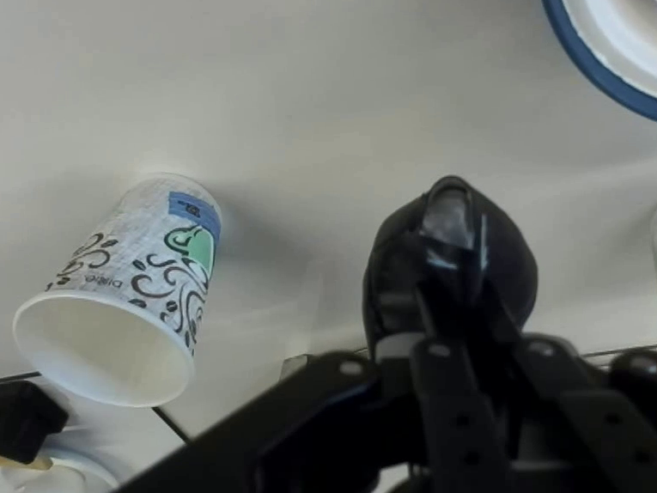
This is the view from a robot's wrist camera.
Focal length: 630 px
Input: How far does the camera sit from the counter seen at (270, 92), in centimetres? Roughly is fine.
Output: 33 cm.
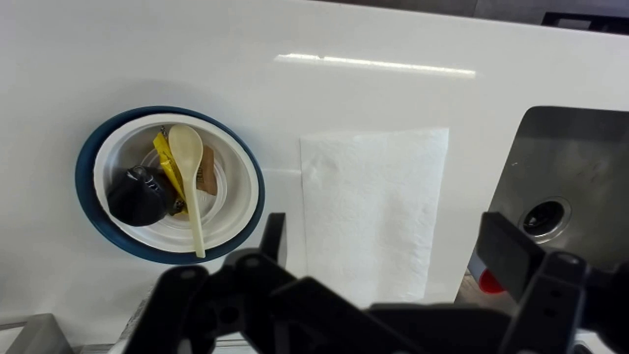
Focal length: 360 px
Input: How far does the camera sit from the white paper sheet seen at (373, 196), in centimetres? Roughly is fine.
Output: 46 cm.
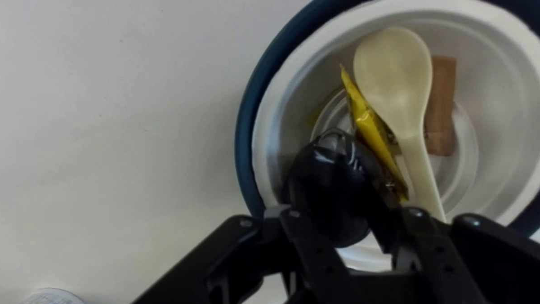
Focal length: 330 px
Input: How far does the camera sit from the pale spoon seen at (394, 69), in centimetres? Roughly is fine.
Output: 16 cm.
